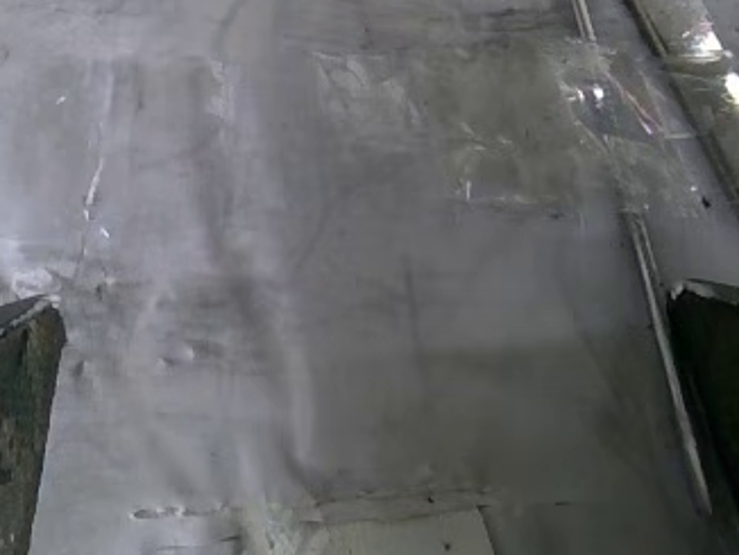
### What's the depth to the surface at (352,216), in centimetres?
That's 12.3 cm.

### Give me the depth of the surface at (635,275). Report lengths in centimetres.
Its depth is about 11.7 cm.

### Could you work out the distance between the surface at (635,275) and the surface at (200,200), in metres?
That's roughly 0.059 m.

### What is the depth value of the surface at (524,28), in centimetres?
Approximately 14.9 cm.

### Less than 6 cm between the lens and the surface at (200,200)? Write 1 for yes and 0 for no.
0

